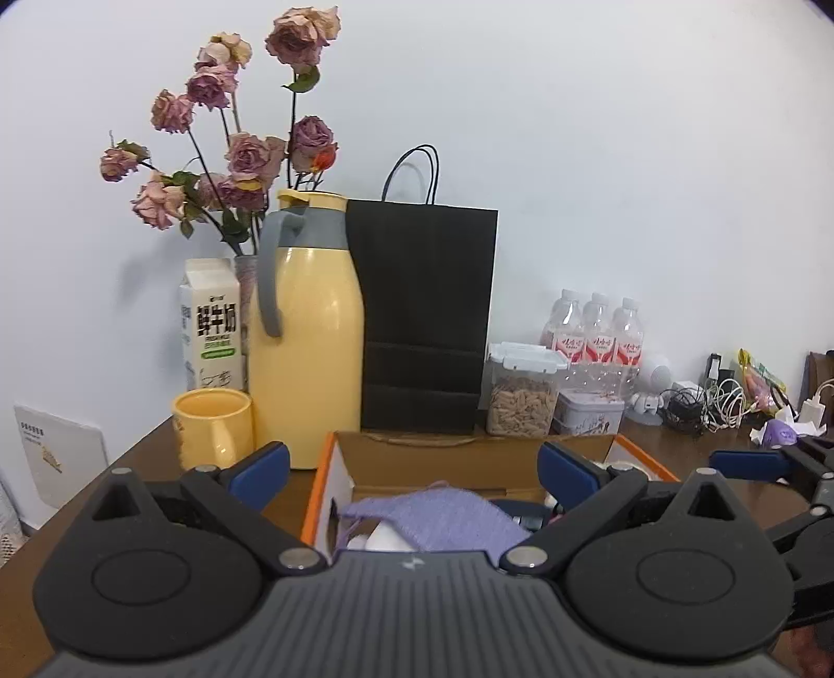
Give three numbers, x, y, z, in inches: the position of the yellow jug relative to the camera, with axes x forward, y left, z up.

(15.4, 4.4, 1.5)

